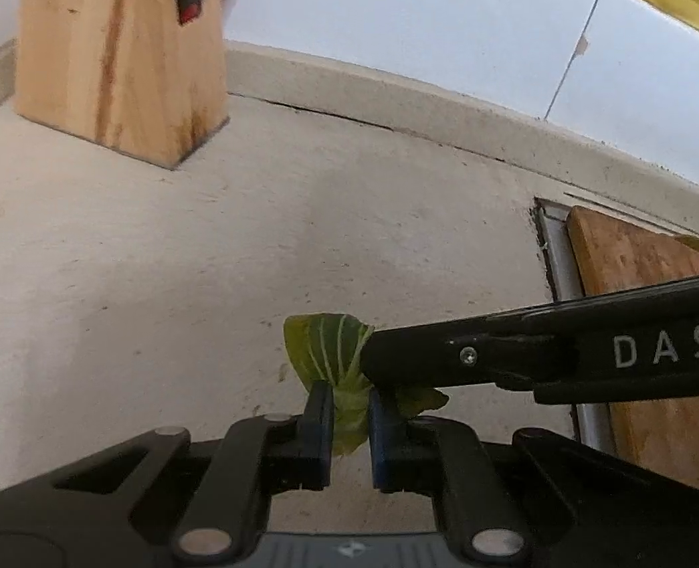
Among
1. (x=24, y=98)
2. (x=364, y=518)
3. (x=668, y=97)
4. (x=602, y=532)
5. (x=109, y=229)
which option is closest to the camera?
(x=602, y=532)

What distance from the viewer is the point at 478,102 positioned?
36.5 centimetres

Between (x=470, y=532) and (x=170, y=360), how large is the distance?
6.99 inches

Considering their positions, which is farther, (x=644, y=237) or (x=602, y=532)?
(x=644, y=237)

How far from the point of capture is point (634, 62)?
318mm

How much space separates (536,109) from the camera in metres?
0.365

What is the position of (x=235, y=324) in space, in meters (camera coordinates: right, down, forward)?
(-0.054, 0.019, 0.232)

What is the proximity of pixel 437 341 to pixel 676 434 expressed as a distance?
0.614 feet

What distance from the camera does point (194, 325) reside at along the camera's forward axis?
0.743 feet

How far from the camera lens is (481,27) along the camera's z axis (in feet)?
1.071

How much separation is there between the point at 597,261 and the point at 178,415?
0.252 metres

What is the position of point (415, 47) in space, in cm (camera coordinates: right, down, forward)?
(5.0, -17.9, 34.6)

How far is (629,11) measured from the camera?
0.290 metres

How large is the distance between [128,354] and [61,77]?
0.201 metres

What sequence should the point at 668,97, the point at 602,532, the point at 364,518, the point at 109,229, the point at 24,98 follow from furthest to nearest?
the point at 668,97 > the point at 24,98 > the point at 109,229 > the point at 364,518 > the point at 602,532

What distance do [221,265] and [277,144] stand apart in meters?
0.123

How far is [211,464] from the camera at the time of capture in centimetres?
8.3

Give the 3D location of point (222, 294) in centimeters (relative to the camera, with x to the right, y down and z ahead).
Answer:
(-6.3, 0.5, 24.2)

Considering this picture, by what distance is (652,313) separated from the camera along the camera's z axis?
73 mm

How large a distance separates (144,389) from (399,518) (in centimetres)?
11.9

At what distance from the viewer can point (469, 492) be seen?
73 millimetres

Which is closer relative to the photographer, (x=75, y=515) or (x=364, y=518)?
(x=75, y=515)

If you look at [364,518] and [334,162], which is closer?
[364,518]
